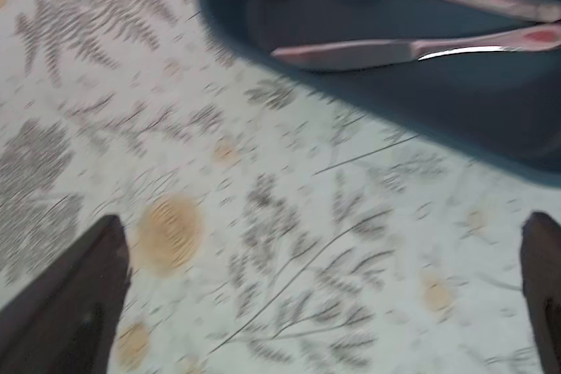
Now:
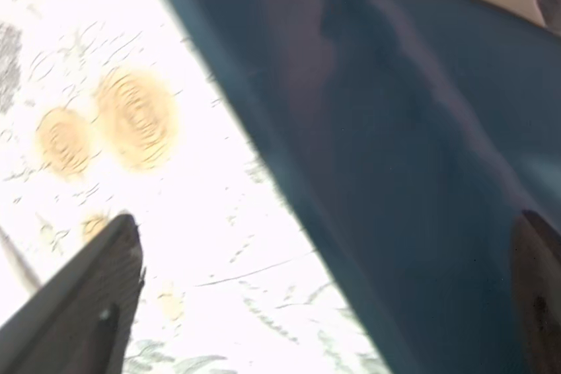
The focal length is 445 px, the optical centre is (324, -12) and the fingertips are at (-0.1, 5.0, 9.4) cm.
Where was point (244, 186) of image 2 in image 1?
[246, 251]
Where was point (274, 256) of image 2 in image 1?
[270, 294]
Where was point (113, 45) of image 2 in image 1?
[156, 184]
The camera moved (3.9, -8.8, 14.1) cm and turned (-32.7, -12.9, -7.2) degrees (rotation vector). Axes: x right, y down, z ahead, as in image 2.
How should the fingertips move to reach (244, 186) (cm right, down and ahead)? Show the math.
In image 1: (246, 251)
Lens distortion: small
Corrected for the turn = (246, 251) rotated by (32.7, 12.9, 7.2) degrees = (340, -34)
Parallax in y = -34 − 186 = -220 px
Pixels from centre = -34 − (-12) = -22 px
Depth = (focal length × move down − pixels from centre × move ahead) / parallax = (445 × (-8.8) − (-22) × 14.1) / (-220) = (-3916 − (-310.2)) / (-220) = -3605.8 / (-220) = 16.4 cm
Right of the camera ≈ -2.9 cm
Down from the camera ≈ 6.8 cm
Offset = (right, down, depth) − fingertips = (-2.9, 6.8, 16.4) − (-0.1, 5.0, 9.4) = (-2.8, 1.8, 7.0) cm
Would the fingertips close on that exact spot? no
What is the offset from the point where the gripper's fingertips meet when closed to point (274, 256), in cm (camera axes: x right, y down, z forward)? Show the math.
In image 1: (270, 294)
Lens distortion: small
Corrected for the turn = (270, 294) rotated by (32.7, 12.9, 7.2) degrees = (357, 0)
Parallax in y = 0 − 256 = -256 px
Pixels from centre = 0 − (-12) = 12 px
Depth = (focal length × move down − pixels from centre × move ahead) / parallax = (445 × (-8.8) − 12 × 14.1) / (-256) = (-3916 − 169.2) / (-256) = -4085.2 / (-256) = 16.0 cm
Right of the camera ≈ -1.8 cm
Down from the camera ≈ 9.0 cm
Offset = (right, down, depth) − fingertips = (-1.8, 9.0, 16.0) − (-0.1, 5.0, 9.4) = (-1.7, 4.0, 6.6) cm
Would the fingertips close on that exact spot? no
